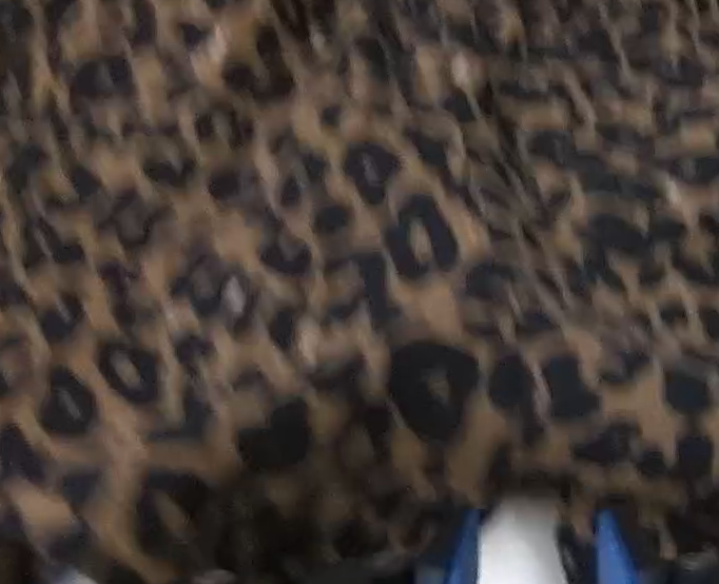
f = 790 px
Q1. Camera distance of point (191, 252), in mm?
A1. About 262 millimeters.

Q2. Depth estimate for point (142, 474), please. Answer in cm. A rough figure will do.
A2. About 23 centimeters.

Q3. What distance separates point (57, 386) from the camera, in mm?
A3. About 241 millimeters.

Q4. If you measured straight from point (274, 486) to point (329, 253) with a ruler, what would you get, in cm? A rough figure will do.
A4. About 8 centimeters.

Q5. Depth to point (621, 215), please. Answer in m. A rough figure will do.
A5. About 0.27 meters.

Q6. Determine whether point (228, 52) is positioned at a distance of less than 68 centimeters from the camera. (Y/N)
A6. Y.

